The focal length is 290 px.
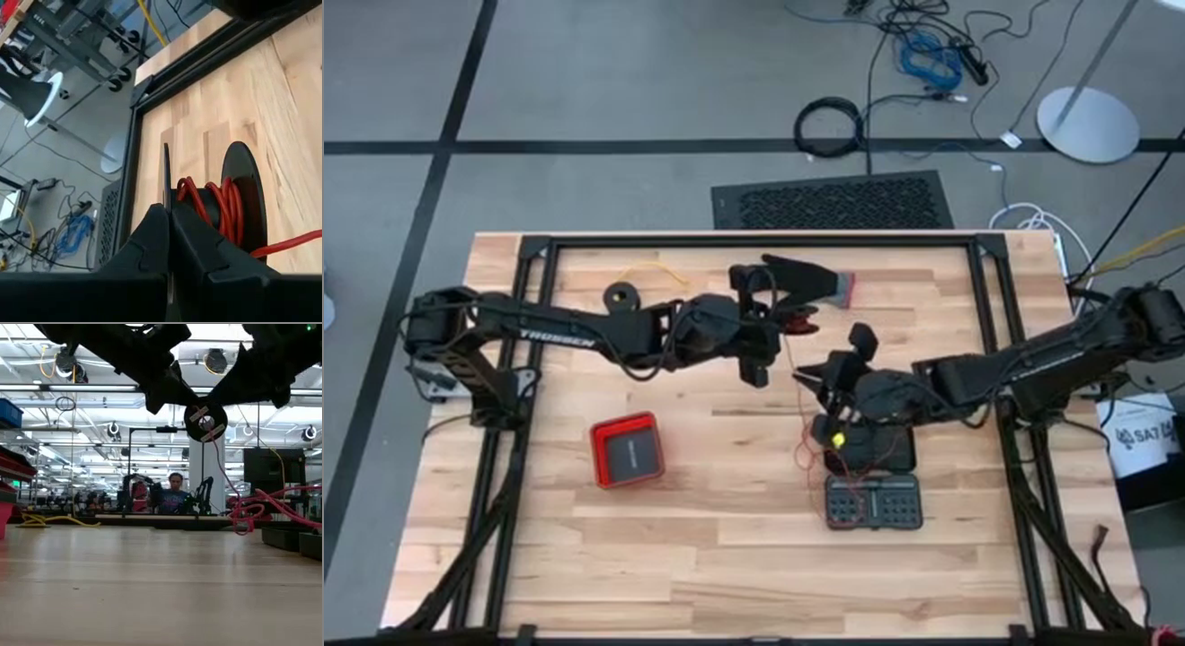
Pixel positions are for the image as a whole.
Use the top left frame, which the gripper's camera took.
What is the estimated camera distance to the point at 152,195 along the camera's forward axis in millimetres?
454

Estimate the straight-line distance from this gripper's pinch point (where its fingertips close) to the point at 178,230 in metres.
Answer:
0.027

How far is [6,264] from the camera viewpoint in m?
2.421

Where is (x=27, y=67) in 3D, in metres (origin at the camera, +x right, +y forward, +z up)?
(-1.550, 3.251, 1.081)

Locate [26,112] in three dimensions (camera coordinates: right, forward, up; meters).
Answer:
(-0.791, 1.649, 0.286)

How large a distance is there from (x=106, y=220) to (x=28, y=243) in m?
1.880

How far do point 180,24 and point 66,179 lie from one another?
5.203ft

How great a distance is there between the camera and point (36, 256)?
215.0 cm

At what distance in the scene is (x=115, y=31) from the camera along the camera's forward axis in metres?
2.710

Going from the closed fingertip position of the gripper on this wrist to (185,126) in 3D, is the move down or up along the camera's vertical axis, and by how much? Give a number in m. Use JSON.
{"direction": "up", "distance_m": 0.077}

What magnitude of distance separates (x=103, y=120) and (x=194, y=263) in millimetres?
2560

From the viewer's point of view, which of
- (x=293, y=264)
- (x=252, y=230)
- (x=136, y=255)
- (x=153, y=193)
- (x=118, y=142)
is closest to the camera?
(x=136, y=255)

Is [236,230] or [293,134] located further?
[293,134]

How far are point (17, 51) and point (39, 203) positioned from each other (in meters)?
1.810

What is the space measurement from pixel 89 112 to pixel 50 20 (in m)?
0.919

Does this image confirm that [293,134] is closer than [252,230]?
No

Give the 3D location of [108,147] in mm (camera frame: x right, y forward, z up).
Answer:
(-410, 2195, 98)

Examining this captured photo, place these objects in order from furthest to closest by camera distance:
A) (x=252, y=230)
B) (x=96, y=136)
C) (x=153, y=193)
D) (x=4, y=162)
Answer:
(x=4, y=162), (x=96, y=136), (x=153, y=193), (x=252, y=230)

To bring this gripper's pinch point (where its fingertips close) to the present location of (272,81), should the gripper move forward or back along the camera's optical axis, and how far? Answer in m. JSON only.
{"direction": "forward", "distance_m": 0.291}

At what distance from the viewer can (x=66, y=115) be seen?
332.5cm

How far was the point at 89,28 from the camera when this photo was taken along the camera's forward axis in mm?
2394

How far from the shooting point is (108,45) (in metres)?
2.898

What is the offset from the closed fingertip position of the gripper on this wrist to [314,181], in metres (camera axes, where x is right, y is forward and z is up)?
(0.150, 0.188, 0.000)

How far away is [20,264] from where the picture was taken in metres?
2.268

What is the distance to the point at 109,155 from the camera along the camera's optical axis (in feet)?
6.931

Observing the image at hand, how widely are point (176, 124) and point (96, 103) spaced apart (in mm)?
2470
